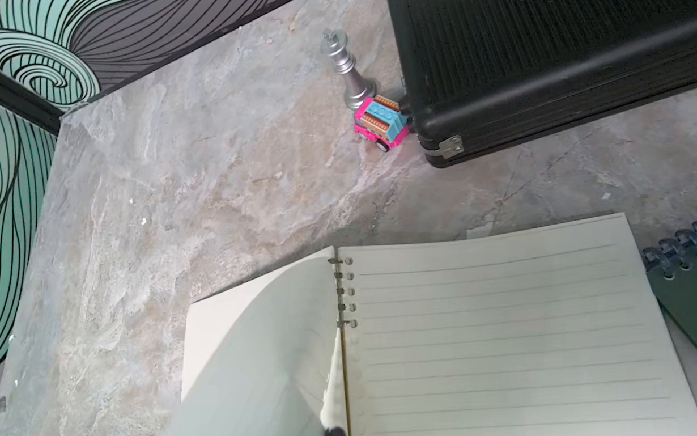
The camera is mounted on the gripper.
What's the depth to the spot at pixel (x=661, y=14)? 9.1 in.
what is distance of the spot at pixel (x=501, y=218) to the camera 11.1 in.
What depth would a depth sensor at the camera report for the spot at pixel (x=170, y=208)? 16.0 in.
